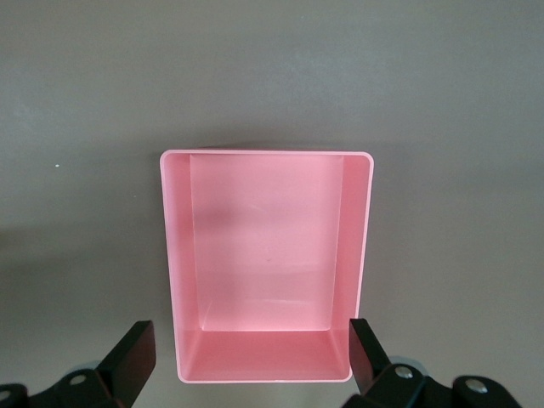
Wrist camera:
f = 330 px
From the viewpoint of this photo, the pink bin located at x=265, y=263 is 20.1 inches away.
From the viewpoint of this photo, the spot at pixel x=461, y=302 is 21.3 inches away.
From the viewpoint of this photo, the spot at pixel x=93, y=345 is 21.4 inches away.
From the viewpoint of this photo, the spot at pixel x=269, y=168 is 18.5 inches away.
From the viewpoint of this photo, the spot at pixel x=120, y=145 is 17.9 inches away.
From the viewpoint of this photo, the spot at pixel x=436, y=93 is 17.6 inches away.
